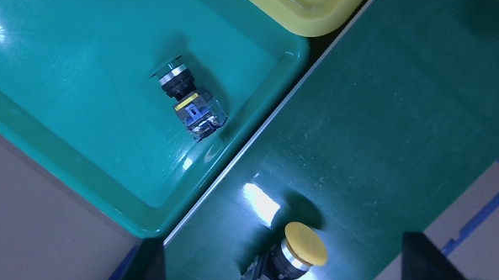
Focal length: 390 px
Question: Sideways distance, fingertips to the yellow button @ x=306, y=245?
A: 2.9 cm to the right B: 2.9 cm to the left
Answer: A

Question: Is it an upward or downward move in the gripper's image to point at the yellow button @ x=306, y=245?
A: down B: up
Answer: A

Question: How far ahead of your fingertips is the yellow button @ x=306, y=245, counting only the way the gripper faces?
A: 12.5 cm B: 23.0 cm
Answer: A

